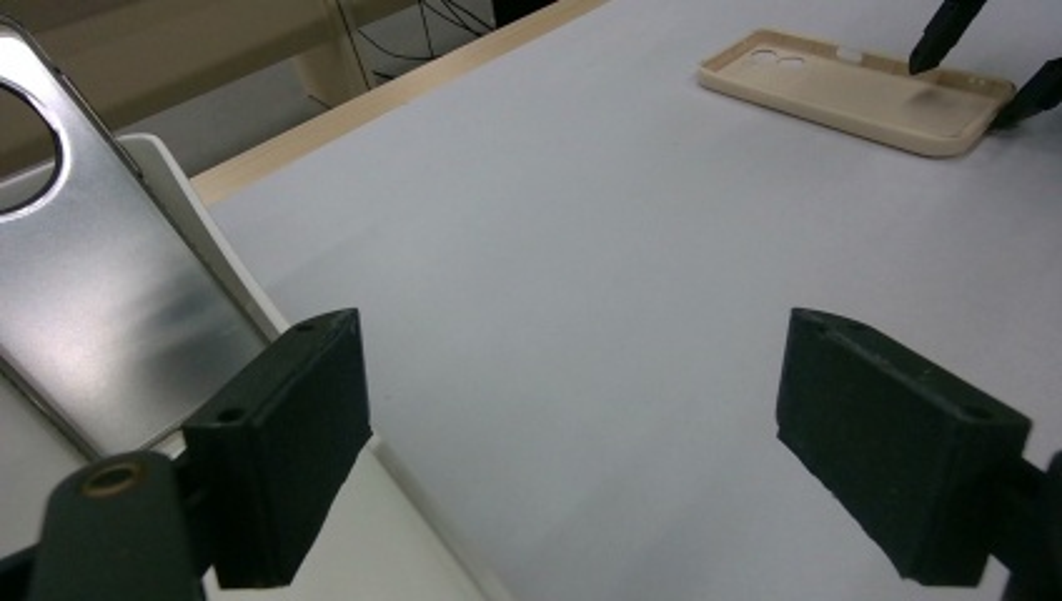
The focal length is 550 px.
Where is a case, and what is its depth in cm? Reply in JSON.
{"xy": [865, 96], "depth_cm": 33.7}
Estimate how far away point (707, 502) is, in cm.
18.3
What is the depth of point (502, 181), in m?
0.331
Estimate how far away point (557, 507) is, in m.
0.188
